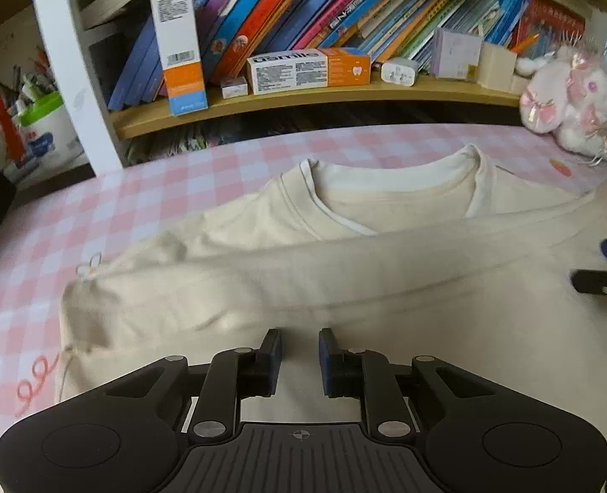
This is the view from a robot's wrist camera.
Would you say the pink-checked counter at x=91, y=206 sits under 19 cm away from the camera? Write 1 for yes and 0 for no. 0
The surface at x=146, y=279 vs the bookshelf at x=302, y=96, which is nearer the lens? the surface at x=146, y=279
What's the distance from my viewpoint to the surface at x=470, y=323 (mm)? around 170 mm
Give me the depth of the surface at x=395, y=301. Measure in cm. around 17.5 cm
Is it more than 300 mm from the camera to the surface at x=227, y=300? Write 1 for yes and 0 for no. 0
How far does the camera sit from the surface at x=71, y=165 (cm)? around 35.3 cm
